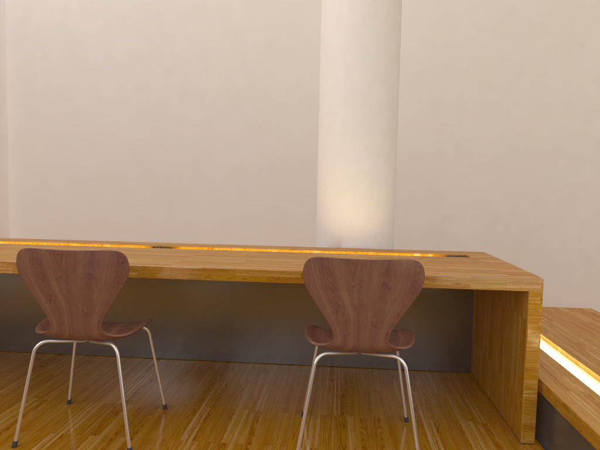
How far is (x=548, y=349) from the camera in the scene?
233cm

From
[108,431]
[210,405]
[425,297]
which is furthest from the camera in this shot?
[425,297]

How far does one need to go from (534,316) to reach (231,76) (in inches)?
130

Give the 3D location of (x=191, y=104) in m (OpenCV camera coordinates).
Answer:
(-0.92, -1.03, 4.43)

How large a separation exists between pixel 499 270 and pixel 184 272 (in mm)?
1190

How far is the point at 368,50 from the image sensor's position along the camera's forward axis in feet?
8.50

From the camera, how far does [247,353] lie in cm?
268

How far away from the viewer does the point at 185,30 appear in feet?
14.4

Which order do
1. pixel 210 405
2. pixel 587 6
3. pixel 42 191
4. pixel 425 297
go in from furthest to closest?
pixel 42 191 → pixel 587 6 → pixel 425 297 → pixel 210 405

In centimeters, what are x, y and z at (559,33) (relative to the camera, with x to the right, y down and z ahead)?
(208, -153, 416)

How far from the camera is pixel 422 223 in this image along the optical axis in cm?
435

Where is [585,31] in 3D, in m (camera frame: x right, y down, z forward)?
(2.28, -1.55, 4.15)

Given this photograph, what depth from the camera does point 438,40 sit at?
13.9 ft

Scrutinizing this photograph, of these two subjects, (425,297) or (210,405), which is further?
(425,297)

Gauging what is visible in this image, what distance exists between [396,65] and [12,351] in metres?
2.54

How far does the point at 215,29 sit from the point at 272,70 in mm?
585

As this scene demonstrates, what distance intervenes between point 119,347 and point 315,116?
8.17ft

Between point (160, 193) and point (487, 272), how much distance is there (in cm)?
323

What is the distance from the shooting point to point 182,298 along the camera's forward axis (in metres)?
2.69

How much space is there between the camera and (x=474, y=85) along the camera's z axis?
4.24m

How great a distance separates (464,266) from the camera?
2.07 m

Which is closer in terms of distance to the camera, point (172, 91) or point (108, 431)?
point (108, 431)

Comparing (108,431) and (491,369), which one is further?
(491,369)
